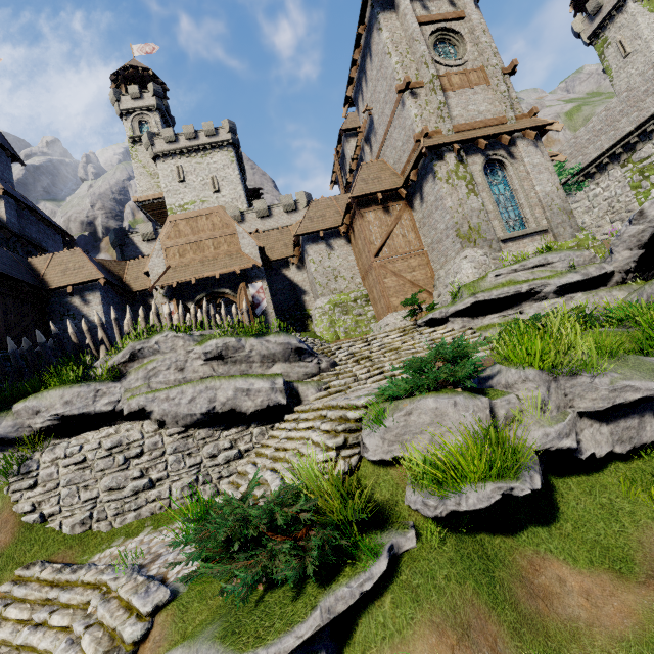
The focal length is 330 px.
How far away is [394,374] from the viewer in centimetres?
1174

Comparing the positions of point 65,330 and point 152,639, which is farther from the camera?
point 65,330

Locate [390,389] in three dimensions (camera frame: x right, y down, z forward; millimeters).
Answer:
(1146, 1128, 5867)

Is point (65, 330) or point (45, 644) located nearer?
point (45, 644)

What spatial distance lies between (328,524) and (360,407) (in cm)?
245

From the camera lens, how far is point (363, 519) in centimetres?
515

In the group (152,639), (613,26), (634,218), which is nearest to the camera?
(152,639)

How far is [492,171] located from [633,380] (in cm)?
1394

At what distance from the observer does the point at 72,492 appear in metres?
8.91

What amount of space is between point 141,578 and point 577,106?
10257 centimetres

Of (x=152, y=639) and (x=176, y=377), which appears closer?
(x=152, y=639)

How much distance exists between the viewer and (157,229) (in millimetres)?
34625

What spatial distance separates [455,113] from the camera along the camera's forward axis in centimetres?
1592

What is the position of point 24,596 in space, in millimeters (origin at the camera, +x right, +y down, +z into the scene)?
(-6508, 5783, 7023)

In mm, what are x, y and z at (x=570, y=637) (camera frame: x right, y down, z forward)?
(2958, 3764, 3969)

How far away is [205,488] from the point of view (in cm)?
970

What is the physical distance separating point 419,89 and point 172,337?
1644cm

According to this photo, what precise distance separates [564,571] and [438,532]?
172cm

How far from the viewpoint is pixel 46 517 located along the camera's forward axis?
8789 mm

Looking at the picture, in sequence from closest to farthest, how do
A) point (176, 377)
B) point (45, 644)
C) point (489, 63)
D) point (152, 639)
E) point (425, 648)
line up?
1. point (425, 648)
2. point (152, 639)
3. point (45, 644)
4. point (176, 377)
5. point (489, 63)

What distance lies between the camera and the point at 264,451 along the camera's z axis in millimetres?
9633

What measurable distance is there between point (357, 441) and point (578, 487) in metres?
3.85

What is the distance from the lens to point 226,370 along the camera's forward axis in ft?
36.0
